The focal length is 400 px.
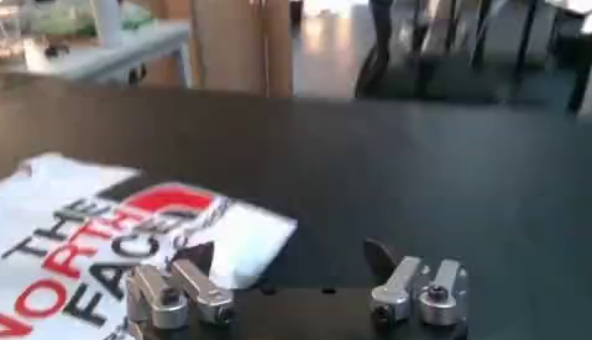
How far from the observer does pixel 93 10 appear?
987 mm

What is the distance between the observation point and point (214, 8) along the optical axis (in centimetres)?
227.7

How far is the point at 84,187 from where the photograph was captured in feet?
1.265

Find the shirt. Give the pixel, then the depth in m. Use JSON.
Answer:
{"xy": [58, 254], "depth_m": 0.303}

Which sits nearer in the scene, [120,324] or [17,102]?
[120,324]

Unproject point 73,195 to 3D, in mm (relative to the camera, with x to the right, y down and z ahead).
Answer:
(-212, 25, 370)

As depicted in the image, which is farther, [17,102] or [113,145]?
[17,102]

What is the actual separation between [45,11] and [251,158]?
978 mm

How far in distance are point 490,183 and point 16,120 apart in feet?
2.001

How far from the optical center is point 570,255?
287 millimetres

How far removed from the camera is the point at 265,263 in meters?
0.292

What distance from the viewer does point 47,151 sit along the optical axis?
472 mm

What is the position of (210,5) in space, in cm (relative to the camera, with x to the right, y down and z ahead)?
(-49.2, -94.3, 225.0)

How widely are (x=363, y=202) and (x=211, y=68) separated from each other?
7.303ft

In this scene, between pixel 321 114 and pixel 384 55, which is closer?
pixel 321 114

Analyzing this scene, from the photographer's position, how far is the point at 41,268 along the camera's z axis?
0.949 feet

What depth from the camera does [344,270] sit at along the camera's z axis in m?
0.285

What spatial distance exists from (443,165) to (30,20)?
1160 mm
